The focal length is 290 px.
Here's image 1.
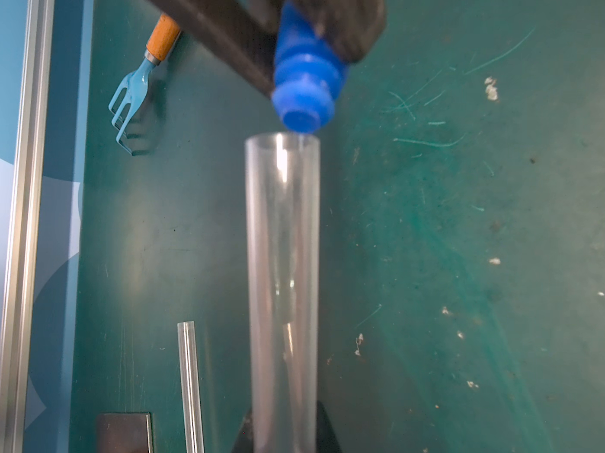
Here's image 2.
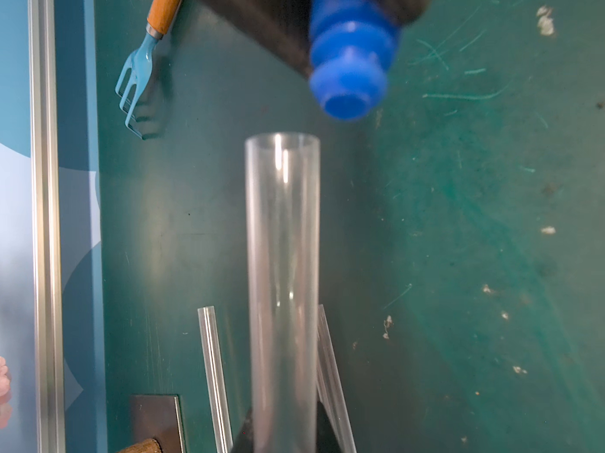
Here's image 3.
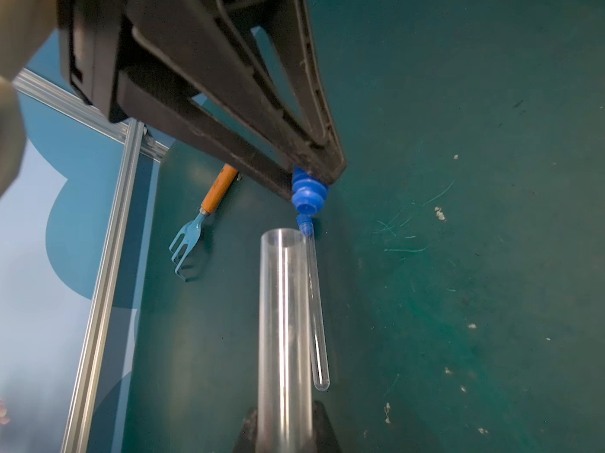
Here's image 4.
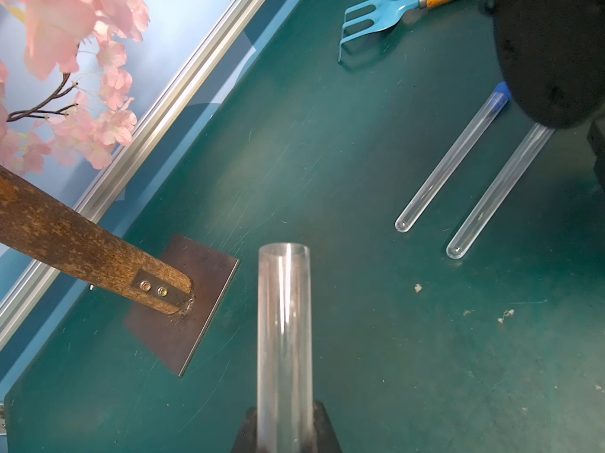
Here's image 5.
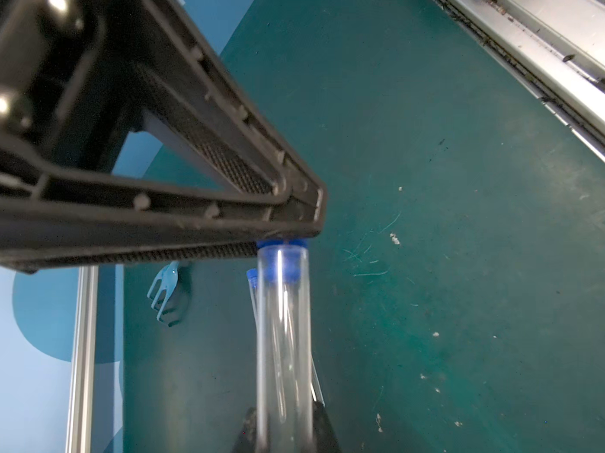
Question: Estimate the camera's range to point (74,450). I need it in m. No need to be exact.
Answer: 0.39 metres

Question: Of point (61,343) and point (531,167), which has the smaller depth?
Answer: point (531,167)

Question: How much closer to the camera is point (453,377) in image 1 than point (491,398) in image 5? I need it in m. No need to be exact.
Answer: 0.05 metres

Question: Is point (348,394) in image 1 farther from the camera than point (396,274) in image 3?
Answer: no

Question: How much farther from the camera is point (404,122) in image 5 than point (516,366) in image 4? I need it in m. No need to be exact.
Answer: 0.08 metres

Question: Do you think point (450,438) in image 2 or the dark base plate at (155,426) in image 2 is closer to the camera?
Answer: point (450,438) in image 2

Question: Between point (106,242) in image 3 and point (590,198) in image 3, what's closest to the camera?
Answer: point (590,198) in image 3

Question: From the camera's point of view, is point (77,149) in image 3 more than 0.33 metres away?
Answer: yes

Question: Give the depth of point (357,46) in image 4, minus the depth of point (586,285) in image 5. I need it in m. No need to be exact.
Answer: 0.24 metres

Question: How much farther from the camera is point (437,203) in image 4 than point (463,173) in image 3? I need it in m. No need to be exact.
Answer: 0.05 metres

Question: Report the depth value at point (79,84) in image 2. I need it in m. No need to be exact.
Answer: 0.48 metres

